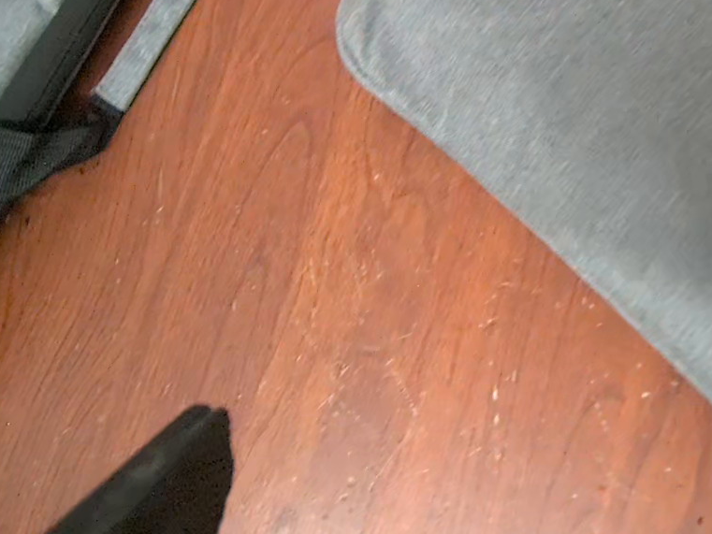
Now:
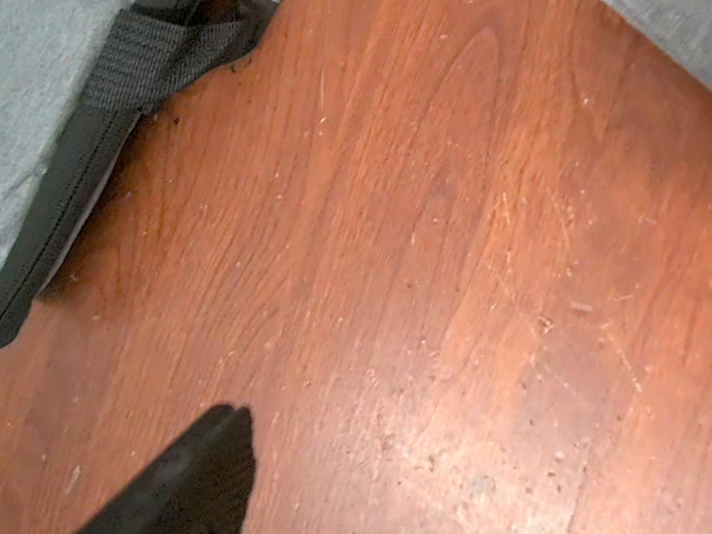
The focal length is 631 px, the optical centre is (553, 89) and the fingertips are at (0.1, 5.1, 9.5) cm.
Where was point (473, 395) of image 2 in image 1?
[281, 438]
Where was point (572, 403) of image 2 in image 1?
[362, 433]
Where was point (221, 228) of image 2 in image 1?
[63, 315]
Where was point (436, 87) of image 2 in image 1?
[258, 174]
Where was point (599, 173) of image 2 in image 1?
[386, 234]
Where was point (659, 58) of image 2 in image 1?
[424, 137]
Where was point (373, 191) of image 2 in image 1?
[201, 268]
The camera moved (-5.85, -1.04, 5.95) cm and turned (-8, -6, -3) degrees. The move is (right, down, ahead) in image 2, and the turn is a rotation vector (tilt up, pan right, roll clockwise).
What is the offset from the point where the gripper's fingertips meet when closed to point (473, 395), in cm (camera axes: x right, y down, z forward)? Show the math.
In image 1: (281, 438)
Lens distortion: small
With the camera's turn undone = (281, 438) rotated by (8, 6, 3) degrees = (356, 309)
Disparity in x = 356 − 473 = -117 px
Pixels from centre = 356 − 553 = -197 px
Depth = (focal length × move right − pixels from centre × move ahead) ÷ disparity = (631 × (-5.85) − (-197) × 5.95) ÷ (-117) = (-3691.35 − (-1172.15)) ÷ (-117) = -2519.2 ÷ (-117) = 21.5 cm
Right of the camera ≈ -2.7 cm
Down from the camera ≈ 9.7 cm
Offset = (right, down, depth) − fingertips = (-2.7, 9.7, 21.5) − (0.1, 5.1, 9.5) = (-2.8, 4.6, 12.0) cm
If I closed now, would that point be between the fingertips? no
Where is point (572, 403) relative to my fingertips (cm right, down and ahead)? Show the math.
In image 1: (362, 433)
Lens distortion: small
With the camera's turn undone = (362, 433) rotated by (8, 6, 3) degrees = (428, 311)
Disparity in x = 428 − 572 = -144 px
Pixels from centre = 428 − 553 = -125 px
Depth = (focal length × move right − pixels from centre × move ahead) ÷ disparity = (631 × (-5.85) − (-125) × 5.95) ÷ (-144) = (-3691.35 − (-743.75)) ÷ (-144) = -2947.6 ÷ (-144) = 20.5 cm
Right of the camera ≈ 0.6 cm
Down from the camera ≈ 9.5 cm
Offset = (right, down, depth) − fingertips = (0.6, 9.5, 20.5) − (0.1, 5.1, 9.5) = (0.5, 4.4, 11.0) cm
If I closed now, would that point be between the fingertips? no
